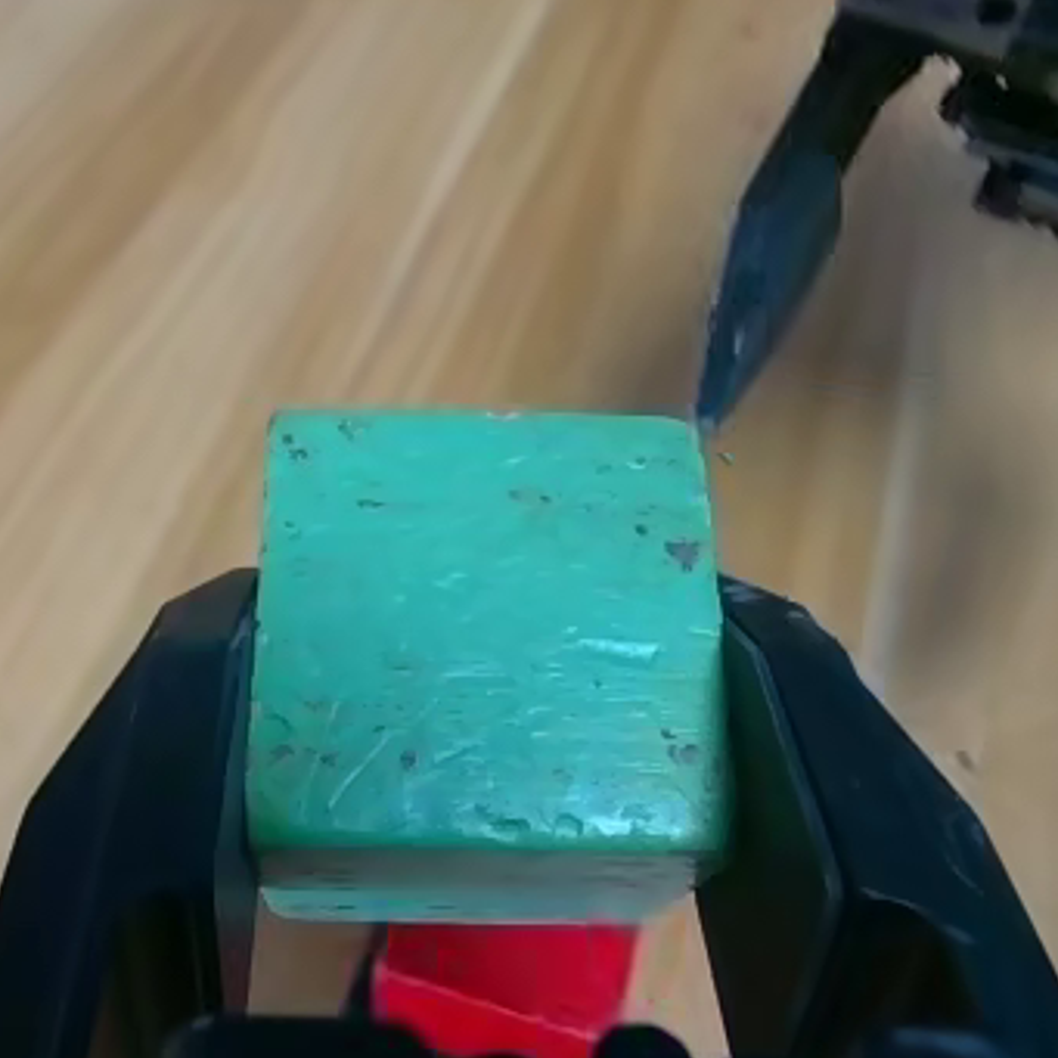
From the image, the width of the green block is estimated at 39 mm.
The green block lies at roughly 102 mm from the camera.
